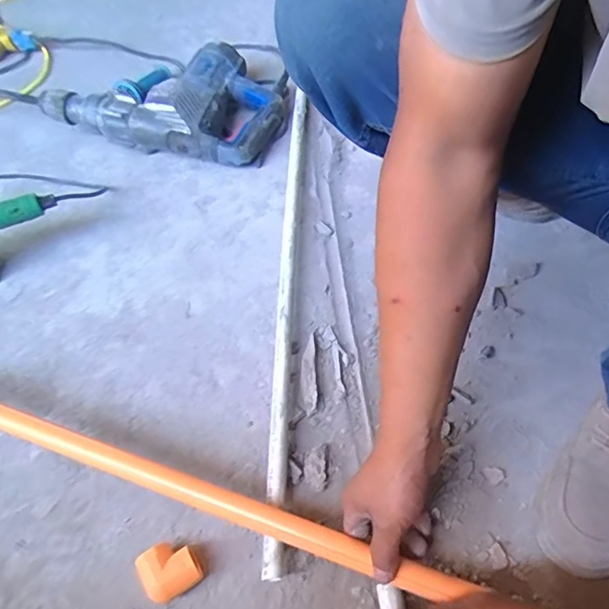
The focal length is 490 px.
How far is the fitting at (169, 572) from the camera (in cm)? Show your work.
Opposite edges: (141, 586), (196, 556)
Real span ≈ 6.2 cm
Span in pixels = √((196 − 141)² + (586 − 556)²) = 63 px
Distance = focal length × real span ÷ span in pixels = 490 × 6.2 ÷ 63 = 48.2 cm
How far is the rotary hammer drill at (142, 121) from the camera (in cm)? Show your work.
Opposite edges: (45, 90), (280, 130)
Real span ≈ 43.1 cm
Span in pixels = √((280 − 45)² + (130 − 90)²) = 238 px
Distance = focal length × real span ÷ span in pixels = 490 × 43.1 ÷ 238 = 88.7 cm
